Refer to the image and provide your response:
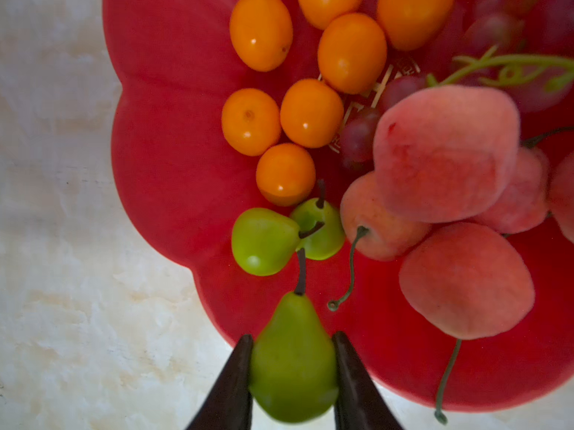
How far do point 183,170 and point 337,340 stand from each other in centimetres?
10.9

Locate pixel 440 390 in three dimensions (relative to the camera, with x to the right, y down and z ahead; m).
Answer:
(0.061, 0.065, 0.100)

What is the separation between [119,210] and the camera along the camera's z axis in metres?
0.195

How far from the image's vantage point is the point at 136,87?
0.120 metres

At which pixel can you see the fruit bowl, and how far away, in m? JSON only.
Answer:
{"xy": [162, 120], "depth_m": 0.130}

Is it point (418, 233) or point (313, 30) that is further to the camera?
point (313, 30)

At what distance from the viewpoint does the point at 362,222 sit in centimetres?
11.1

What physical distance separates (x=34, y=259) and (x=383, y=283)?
0.951ft

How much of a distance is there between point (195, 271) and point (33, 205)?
201 mm

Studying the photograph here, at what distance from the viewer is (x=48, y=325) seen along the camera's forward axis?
9.25 inches

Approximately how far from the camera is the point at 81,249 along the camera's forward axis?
0.692ft

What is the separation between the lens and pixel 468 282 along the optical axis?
0.086 m

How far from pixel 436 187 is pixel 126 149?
136 millimetres

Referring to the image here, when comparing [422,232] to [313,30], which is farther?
[313,30]

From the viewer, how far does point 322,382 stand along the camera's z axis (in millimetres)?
75

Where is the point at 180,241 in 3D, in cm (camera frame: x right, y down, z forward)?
(-5.3, 1.2, 12.7)

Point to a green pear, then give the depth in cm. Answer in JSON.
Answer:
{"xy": [294, 373], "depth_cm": 7.4}

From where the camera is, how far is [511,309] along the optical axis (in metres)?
0.084

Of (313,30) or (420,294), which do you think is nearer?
(420,294)
